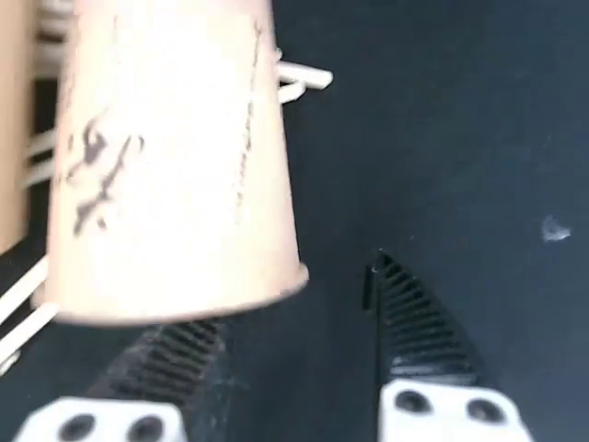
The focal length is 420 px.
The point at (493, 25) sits 22.5 centimeters from the camera.
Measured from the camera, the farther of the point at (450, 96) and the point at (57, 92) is the point at (450, 96).
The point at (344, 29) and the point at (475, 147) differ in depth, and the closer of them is the point at (344, 29).
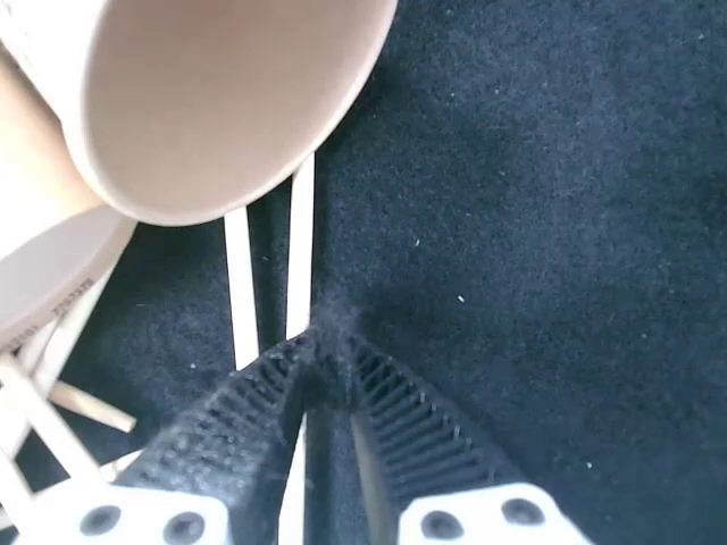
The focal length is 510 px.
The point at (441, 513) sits 7.7 centimeters from the camera.
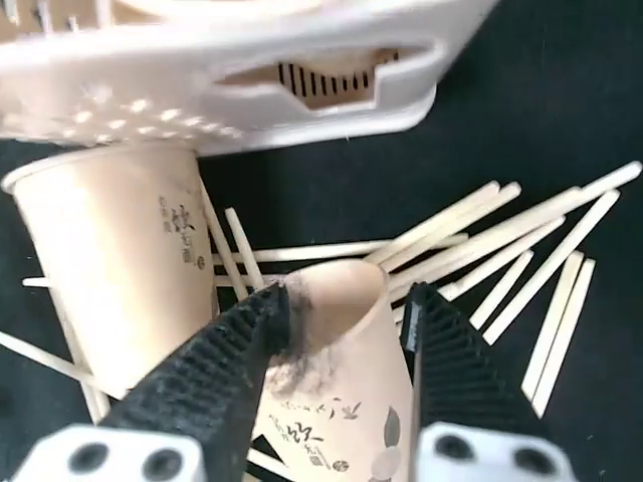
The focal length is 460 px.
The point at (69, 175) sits 16.5 centimeters from the camera.
